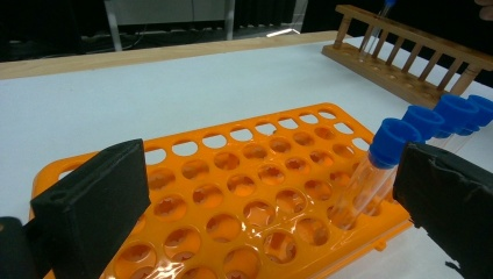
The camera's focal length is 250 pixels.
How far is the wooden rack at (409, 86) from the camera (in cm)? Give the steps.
Physical span ≈ 21.6 cm
Edge pixels: (336, 37), (467, 85)
Span in the image = √((467 - 336)² + (85 - 37)²) = 140 px
Depth = focal length × physical span / span in the image = 250 × 21.6 / 140 = 38.6 cm
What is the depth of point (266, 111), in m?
0.314
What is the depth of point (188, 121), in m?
0.281
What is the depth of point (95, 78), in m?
0.326
